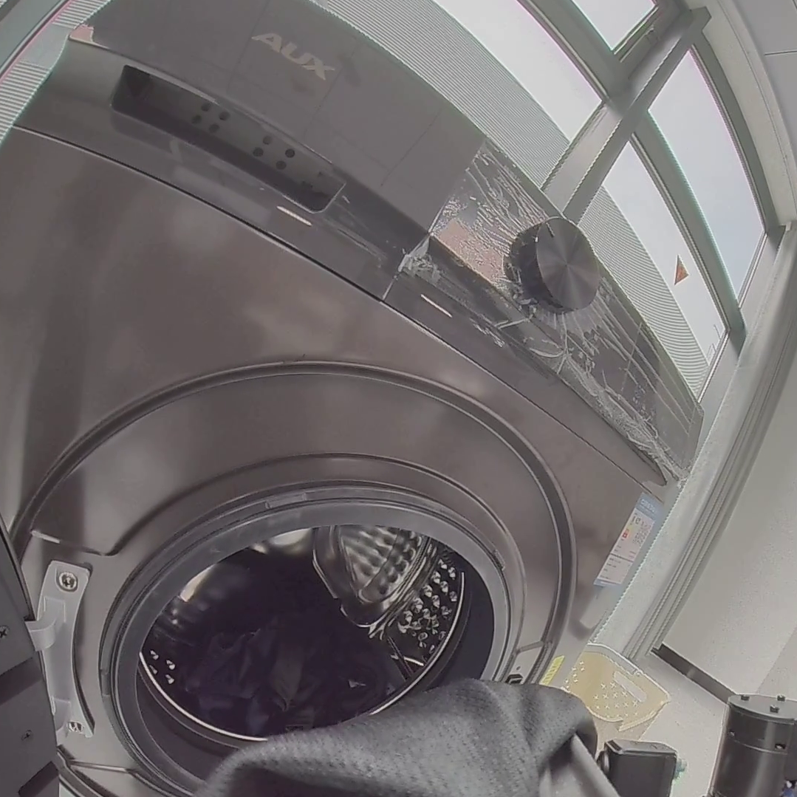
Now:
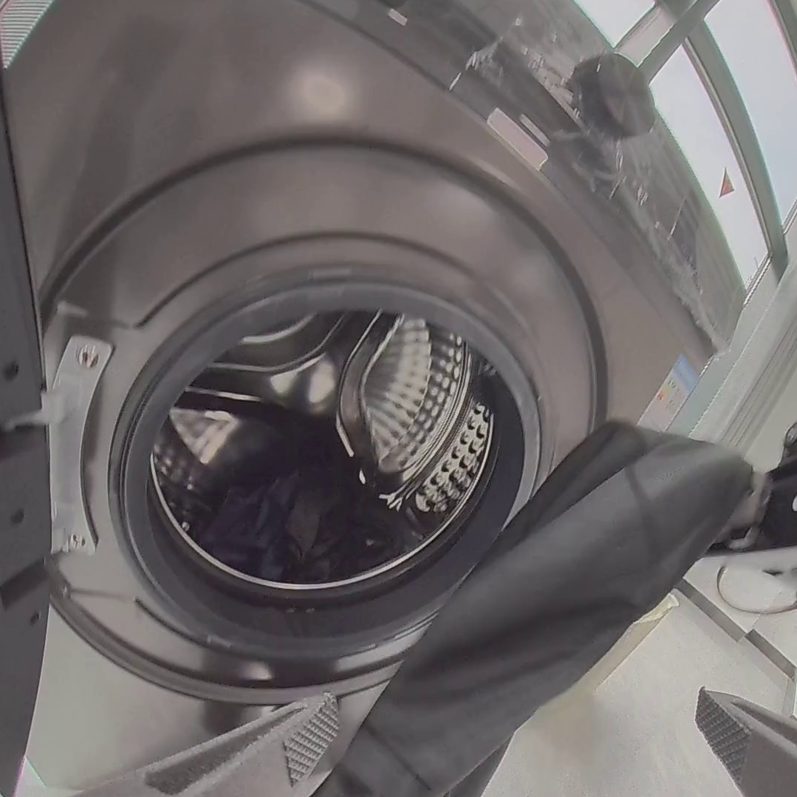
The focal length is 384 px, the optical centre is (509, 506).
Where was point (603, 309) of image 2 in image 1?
[559, 476]
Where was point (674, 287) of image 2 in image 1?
[629, 438]
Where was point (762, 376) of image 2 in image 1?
[732, 450]
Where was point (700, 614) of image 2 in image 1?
[699, 690]
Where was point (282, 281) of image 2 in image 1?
[243, 509]
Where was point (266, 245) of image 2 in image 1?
[223, 475]
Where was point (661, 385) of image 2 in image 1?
[625, 525]
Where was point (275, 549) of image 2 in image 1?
[260, 699]
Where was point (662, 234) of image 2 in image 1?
[613, 395]
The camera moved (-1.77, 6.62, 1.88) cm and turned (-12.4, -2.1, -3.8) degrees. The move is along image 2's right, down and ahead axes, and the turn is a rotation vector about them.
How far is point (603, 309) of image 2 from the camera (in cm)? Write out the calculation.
Match in image 1: (559, 476)
Lens distortion: too large to triangulate
Depth ≈ 27.1 cm
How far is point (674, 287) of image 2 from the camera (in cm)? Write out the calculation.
Match in image 1: (629, 438)
Lens distortion: too large to triangulate
Depth ≈ 28.8 cm
